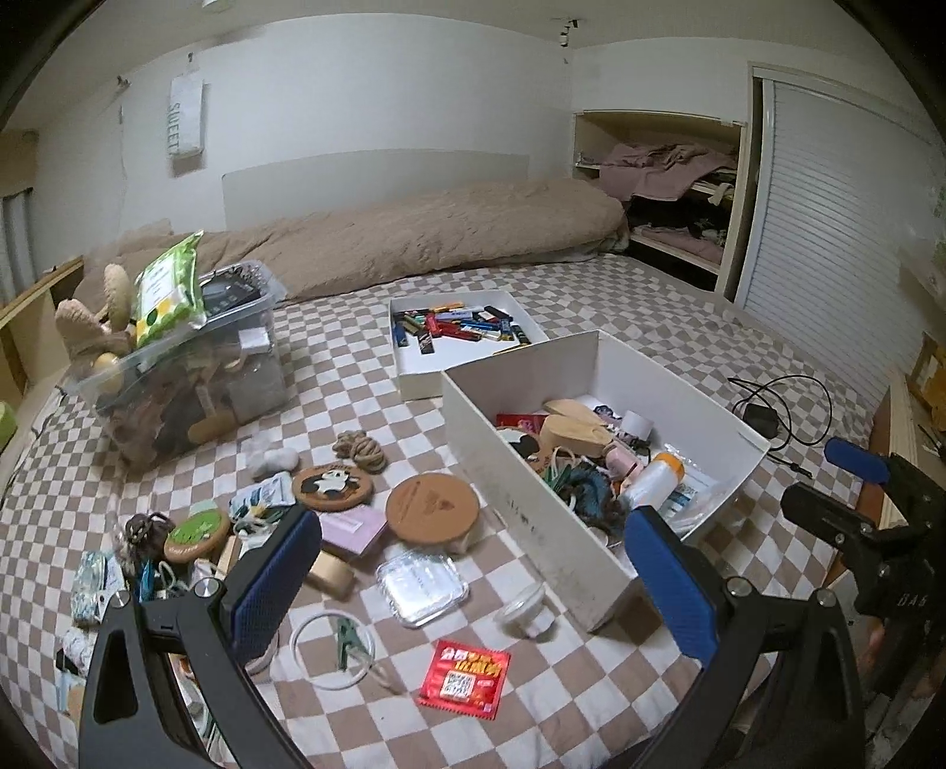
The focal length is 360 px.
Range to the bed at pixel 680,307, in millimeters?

Measured from the camera, the bed at pixel 680,307 is 867 millimeters away.

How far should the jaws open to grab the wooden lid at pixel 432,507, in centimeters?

The wooden lid at pixel 432,507 has a width of 9.7 centimeters.

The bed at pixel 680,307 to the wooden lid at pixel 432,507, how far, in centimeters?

The distance separating the bed at pixel 680,307 and the wooden lid at pixel 432,507 is roughly 89.3 centimeters.

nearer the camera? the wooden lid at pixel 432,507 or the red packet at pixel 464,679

Comparing the wooden lid at pixel 432,507 with the red packet at pixel 464,679, the nearer to the camera is the red packet.

